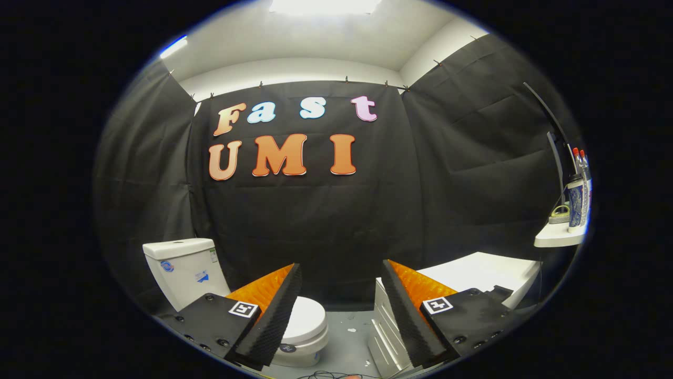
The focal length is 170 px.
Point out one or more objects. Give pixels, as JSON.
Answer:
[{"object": "shut toilet lid", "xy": [307, 318]}]

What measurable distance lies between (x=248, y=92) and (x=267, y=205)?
1360 mm

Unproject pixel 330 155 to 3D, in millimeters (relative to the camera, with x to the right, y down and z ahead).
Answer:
(-76, -342, 1208)

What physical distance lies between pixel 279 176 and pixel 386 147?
836 millimetres

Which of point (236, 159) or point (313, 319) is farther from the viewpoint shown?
point (236, 159)

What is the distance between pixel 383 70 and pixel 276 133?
1.501m

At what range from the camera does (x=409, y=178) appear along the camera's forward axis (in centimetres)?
121.5

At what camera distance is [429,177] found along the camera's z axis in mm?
1159

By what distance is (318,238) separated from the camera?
3.725 feet

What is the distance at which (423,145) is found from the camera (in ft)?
3.954

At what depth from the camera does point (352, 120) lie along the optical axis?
4.124 feet

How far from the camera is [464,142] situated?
84.2 cm

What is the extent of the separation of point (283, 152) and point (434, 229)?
1288 millimetres

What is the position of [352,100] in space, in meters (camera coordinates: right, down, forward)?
(0.095, -0.958, 1.280)

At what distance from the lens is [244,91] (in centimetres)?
125.8

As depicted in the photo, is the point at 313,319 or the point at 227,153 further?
the point at 227,153

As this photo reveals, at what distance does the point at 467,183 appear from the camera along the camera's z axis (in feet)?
2.798
